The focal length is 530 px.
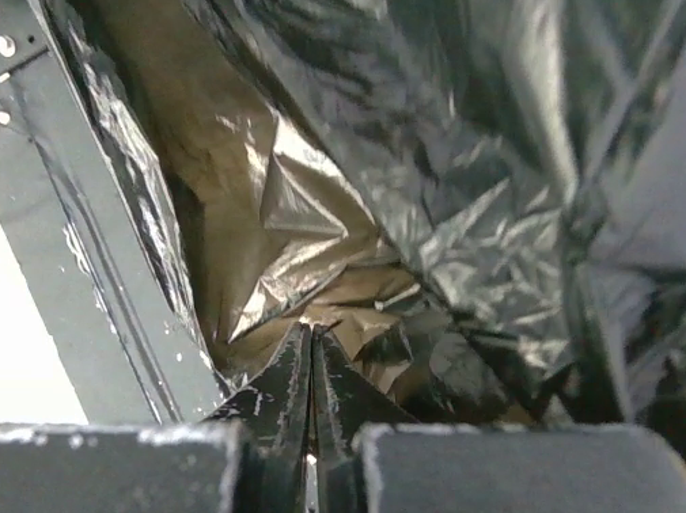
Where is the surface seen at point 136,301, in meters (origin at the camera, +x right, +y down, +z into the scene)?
(-0.162, 0.036, 0.410)

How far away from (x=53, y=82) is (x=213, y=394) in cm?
27.3

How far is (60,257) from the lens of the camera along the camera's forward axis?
0.41 m

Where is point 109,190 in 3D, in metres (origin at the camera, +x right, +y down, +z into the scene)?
(-0.182, -0.051, 0.406)

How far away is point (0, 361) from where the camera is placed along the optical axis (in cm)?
43.2

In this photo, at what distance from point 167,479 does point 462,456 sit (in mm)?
20

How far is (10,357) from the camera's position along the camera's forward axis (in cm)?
43.0

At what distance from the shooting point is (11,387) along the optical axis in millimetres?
432

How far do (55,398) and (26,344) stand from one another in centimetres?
5.1

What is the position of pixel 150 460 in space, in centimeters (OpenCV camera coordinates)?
(-1.3, 1.3, 3.4)

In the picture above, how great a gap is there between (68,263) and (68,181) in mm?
65

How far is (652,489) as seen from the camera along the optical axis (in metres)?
0.03

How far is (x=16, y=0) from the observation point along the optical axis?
0.39m

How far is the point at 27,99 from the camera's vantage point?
406 mm

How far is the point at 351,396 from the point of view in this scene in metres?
0.09

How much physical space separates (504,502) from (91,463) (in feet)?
0.08

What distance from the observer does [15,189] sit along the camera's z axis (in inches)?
16.23
